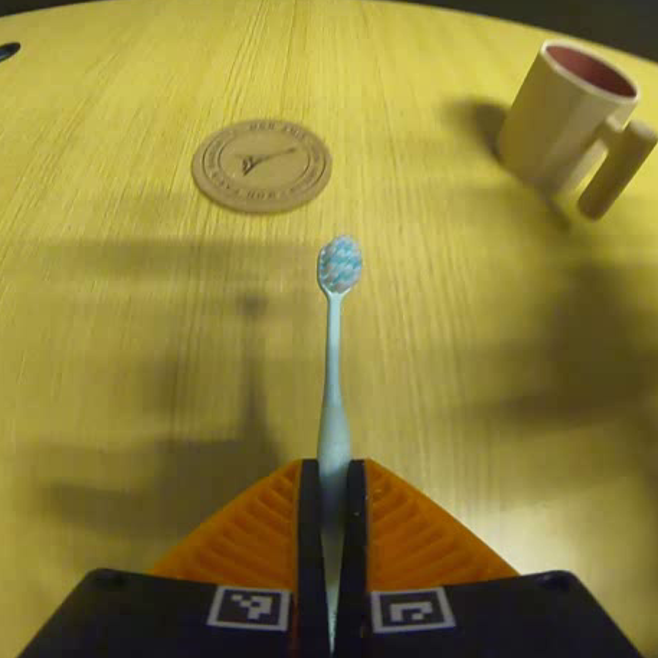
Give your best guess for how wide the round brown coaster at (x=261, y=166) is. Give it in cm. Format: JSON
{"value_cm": 9.1}
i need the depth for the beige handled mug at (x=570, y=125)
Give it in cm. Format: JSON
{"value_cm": 25.4}
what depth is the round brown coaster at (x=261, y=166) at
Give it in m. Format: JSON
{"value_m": 0.286}
